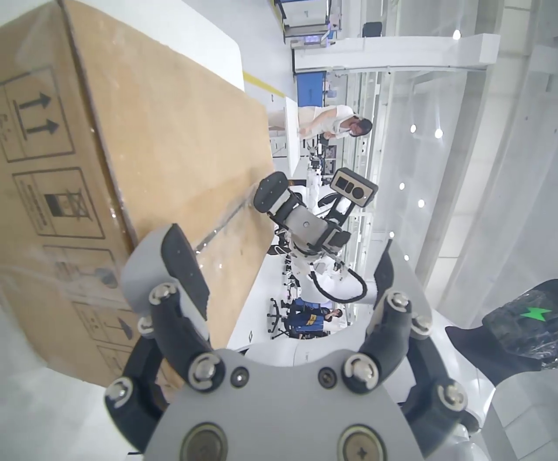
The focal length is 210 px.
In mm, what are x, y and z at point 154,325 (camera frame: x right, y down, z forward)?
(-44, 32, 68)

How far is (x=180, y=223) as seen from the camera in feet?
0.42

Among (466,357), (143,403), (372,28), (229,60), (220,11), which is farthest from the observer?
(372,28)

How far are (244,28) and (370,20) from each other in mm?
4252

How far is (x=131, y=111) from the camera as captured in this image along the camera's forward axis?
9.1 centimetres

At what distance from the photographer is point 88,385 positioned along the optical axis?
21.9 centimetres

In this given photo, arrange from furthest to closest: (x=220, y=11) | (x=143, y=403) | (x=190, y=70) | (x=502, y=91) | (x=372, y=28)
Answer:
(x=372, y=28)
(x=502, y=91)
(x=220, y=11)
(x=190, y=70)
(x=143, y=403)

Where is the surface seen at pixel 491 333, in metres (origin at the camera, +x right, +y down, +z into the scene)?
(0.478, 0.241, 0.443)

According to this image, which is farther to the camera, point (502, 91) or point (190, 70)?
point (502, 91)

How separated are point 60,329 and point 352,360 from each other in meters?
0.20

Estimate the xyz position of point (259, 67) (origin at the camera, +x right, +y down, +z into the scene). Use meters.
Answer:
(-0.378, -2.386, 2.975)

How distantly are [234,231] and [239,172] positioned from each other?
0.06m

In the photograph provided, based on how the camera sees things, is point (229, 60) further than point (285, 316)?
No

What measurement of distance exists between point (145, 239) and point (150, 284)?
0.03 metres

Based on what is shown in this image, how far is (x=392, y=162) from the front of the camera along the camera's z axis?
6028 millimetres

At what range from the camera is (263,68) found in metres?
3.12

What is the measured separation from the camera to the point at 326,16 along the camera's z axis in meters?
3.98

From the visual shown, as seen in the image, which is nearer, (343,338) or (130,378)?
(130,378)

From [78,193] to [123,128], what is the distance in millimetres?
35

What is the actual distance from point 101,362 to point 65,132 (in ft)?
0.52

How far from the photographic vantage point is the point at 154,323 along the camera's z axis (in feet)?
0.23

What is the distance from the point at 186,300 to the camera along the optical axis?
0.08 metres

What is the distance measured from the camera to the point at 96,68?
7.4 cm
